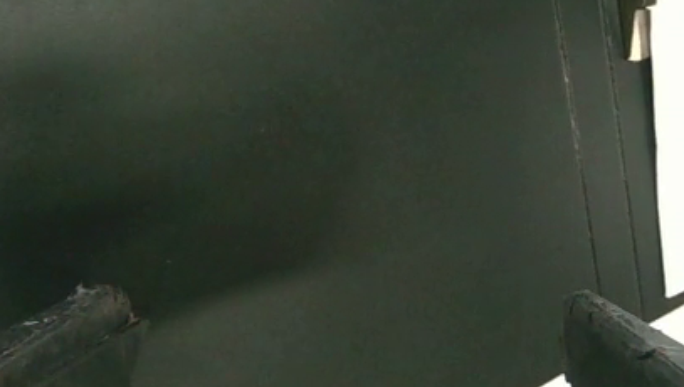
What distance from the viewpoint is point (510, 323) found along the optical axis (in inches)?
9.91

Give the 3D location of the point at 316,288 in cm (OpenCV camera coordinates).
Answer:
(-0.7, 2.8, 21.7)

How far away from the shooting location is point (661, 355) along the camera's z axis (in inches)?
3.96

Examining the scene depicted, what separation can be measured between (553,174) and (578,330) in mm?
120

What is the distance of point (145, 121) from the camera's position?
0.618 ft

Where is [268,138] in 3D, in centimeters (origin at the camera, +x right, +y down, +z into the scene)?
(-2.0, -1.5, 20.2)

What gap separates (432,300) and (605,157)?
0.270 ft

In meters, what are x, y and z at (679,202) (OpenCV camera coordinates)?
(0.131, 0.004, 0.275)

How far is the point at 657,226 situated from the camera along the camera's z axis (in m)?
0.273

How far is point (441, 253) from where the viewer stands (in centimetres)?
23.4

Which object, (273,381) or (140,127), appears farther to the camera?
(273,381)

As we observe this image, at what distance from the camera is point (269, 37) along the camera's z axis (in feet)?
0.648

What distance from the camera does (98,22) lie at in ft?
0.589

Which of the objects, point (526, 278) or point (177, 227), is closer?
point (177, 227)

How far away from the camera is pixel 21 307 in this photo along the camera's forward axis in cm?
18.4

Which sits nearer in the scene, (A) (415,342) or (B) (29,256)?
(B) (29,256)

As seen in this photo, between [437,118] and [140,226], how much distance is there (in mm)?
93

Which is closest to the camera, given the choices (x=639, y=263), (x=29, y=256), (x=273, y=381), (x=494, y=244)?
(x=29, y=256)

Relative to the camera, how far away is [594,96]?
0.813ft

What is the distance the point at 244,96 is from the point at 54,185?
0.053m

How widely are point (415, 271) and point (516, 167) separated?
1.91 inches

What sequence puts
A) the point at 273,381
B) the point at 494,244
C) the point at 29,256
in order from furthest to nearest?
1. the point at 494,244
2. the point at 273,381
3. the point at 29,256

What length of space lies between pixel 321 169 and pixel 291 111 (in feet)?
0.062
